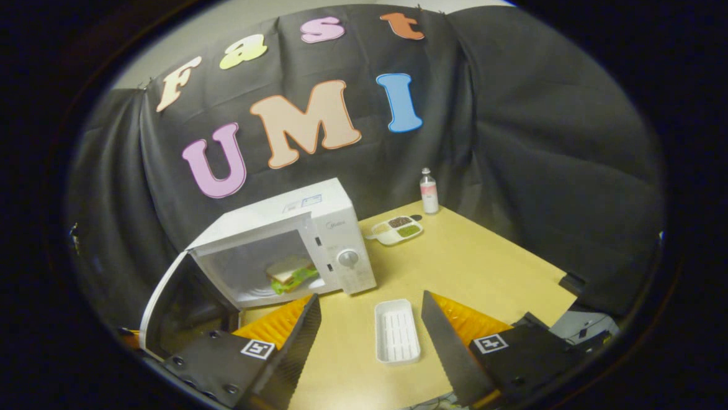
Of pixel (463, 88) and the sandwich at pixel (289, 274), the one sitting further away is pixel (463, 88).
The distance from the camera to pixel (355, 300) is 41.8 centimeters.
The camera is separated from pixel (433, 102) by 72.3 centimeters.
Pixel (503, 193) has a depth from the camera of 79.9 centimeters.
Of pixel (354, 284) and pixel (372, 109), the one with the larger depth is pixel (372, 109).
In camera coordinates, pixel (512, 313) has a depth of 25.0 centimeters.
